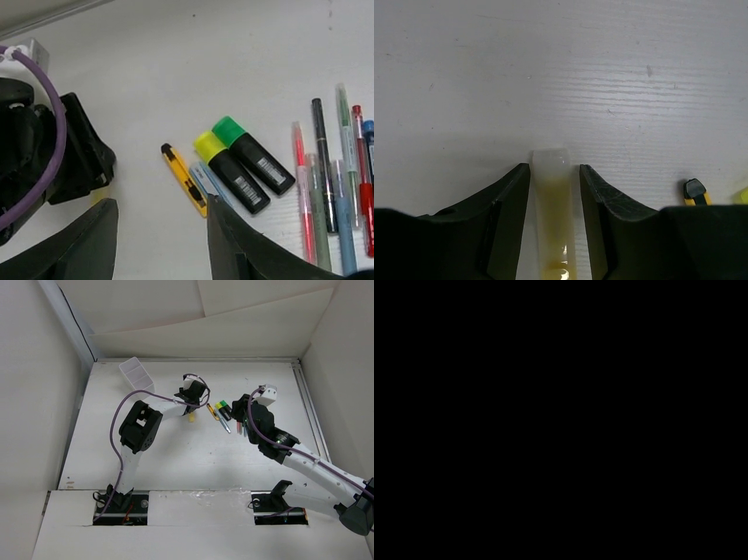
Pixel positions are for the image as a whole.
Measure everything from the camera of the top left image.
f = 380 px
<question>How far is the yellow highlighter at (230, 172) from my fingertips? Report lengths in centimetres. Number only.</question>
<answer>24.7</answer>
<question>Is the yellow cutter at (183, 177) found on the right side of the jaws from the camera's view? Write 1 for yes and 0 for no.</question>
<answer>1</answer>
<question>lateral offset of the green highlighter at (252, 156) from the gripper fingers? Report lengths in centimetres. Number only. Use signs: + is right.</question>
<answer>8.6</answer>
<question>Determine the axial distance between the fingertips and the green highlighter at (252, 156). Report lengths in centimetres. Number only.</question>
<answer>16.7</answer>
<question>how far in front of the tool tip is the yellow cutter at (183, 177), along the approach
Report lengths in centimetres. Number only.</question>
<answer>16.8</answer>
